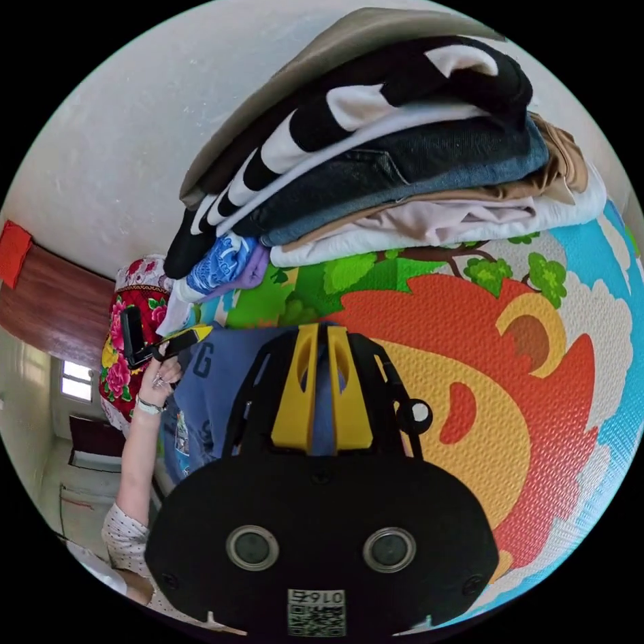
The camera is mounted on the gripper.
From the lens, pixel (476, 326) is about 0.15 m away.
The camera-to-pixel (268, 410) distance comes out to 0.07 m.
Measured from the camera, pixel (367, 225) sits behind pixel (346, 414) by 0.14 m.
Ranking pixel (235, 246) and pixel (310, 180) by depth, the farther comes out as pixel (235, 246).
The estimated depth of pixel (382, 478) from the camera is 0.04 m.
